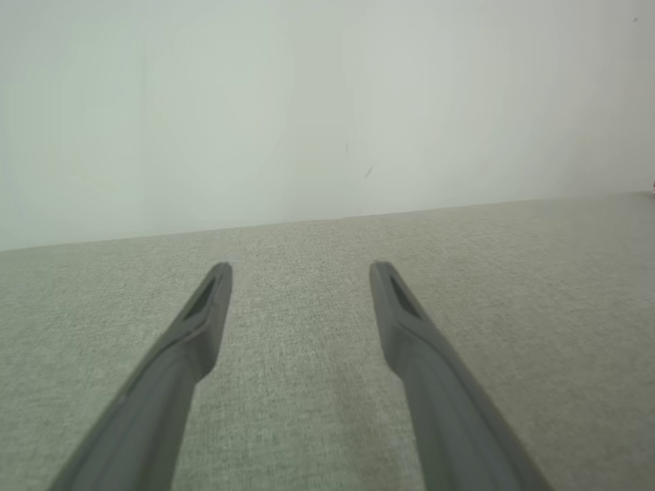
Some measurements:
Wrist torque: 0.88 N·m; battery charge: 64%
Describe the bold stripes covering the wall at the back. The wall is plain, with only a few small marks.
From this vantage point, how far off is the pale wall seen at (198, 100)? The camera is 392 millimeters from the pale wall seen at (198, 100).
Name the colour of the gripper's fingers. Grey.
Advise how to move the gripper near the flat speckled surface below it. Lower it slowly and avoid scraping the surface.
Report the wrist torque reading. The wrist torque is 0.88 N·m.
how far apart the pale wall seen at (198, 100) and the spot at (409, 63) Estimated: 260 millimeters.
